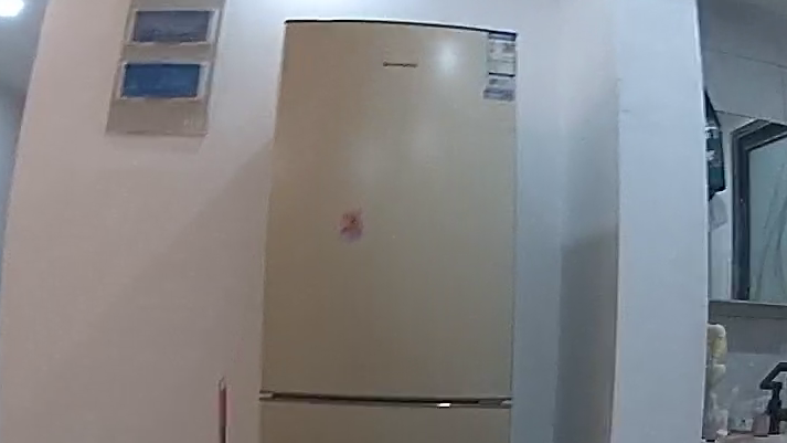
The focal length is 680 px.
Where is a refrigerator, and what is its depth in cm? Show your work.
Location: (386, 307)
Endpoints: (263, 361), (511, 371)
Span in pixels = √((511 - 263)² + (371 - 361)²) = 248 px
Actual span ≈ 50.9 cm
Depth = focal length × actual span / span in pixels = 680 × 50.9 / 248 = 139.6 cm
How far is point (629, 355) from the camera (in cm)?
150.2
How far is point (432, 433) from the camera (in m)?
1.363
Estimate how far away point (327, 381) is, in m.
1.349
